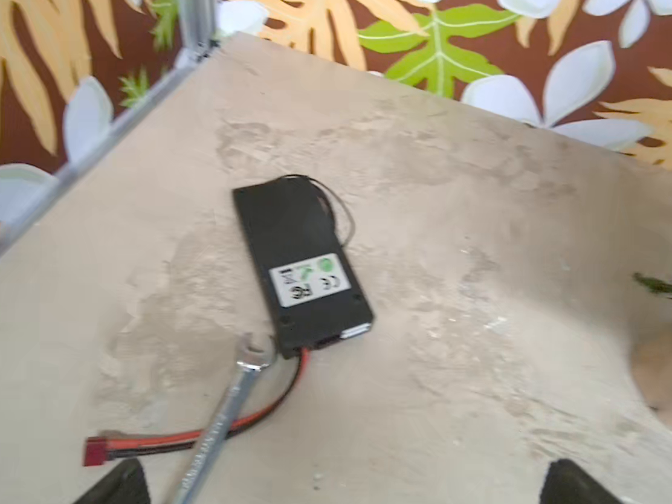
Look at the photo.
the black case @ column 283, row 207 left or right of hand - Left.
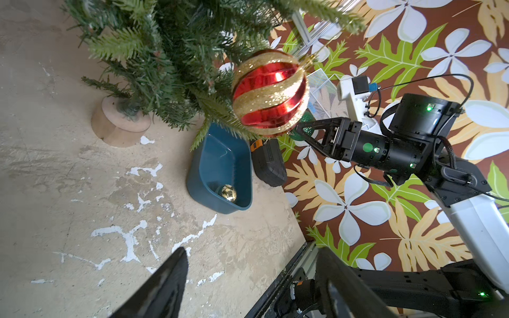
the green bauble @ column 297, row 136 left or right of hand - Right.
